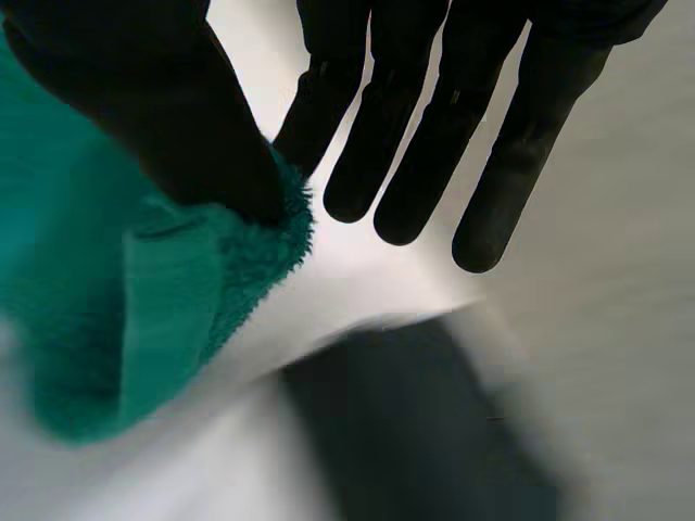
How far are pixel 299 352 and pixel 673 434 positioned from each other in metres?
0.493

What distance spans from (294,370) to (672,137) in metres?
0.483

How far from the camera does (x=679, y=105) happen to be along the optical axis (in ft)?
1.474

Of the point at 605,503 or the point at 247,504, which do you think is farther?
the point at 605,503

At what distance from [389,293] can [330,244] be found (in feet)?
0.217

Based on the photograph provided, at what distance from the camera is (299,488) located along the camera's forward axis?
0.743 feet

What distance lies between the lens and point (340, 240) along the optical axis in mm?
342

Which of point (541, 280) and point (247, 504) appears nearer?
point (247, 504)

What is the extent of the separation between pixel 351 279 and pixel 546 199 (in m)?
0.359

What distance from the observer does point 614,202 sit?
512 mm

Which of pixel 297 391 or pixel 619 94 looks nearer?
pixel 297 391

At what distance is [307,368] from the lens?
0.252 meters

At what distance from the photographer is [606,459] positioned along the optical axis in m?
0.543

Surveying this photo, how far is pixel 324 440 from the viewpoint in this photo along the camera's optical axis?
0.798ft

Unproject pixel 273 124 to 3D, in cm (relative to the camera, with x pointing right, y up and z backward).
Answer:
(-6.3, 11.9, -38.3)

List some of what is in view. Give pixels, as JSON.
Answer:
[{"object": "dark cloth", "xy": [412, 434]}]

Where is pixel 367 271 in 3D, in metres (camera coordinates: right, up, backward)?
(0.019, -0.012, -0.347)

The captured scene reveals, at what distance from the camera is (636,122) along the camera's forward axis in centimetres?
47.6
